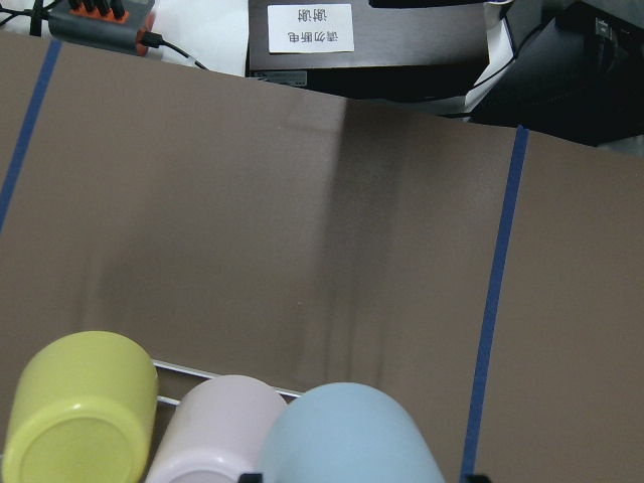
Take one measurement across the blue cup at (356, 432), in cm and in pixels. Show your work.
Real size: about 5.5 cm
Opposite edges: (269, 432), (420, 432)
Apparent size = 420 - 269 = 151 px
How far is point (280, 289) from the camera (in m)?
0.369
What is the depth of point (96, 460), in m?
0.202
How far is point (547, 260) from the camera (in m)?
0.379
